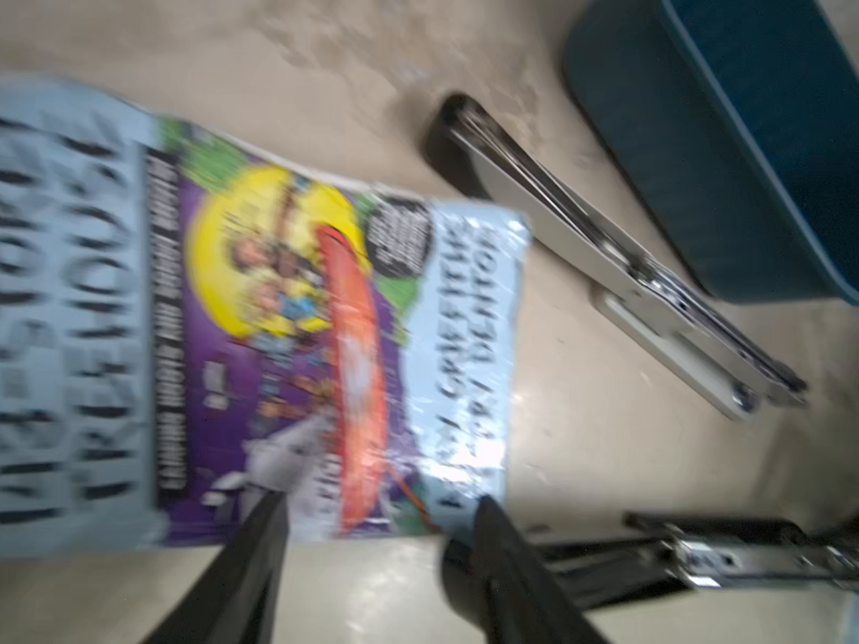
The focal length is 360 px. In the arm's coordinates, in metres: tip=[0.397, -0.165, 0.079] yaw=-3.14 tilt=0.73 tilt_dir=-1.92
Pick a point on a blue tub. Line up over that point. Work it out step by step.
Blue tub: at (721, 95)
Where the gripper would land: (339, 482)
Offset right in the picture ≈ 0.181 m
Offset up in the picture ≈ 0.166 m
Picture right, in the arm's axes = (cos(yaw), sin(yaw)) = (cos(-3.14), sin(-3.14)) = (-1.000, -0.002)
Picture up, in the arm's axes = (-sin(yaw), cos(yaw)) = (0.002, -1.000)
Move = offset right * picture right + offset up * picture up = 0.181 * (-1.000, -0.002) + 0.166 * (0.002, -1.000) = (-0.181, -0.166) m
Target = tip + move = (0.397, -0.165) + (-0.181, -0.166) = (0.216, -0.331) m
Distance to move = sqrt((-0.181)^2 + (-0.166)^2) = 0.246 m
Lined up already (within 0.02 m)? 0.246 >= 0.02, so no
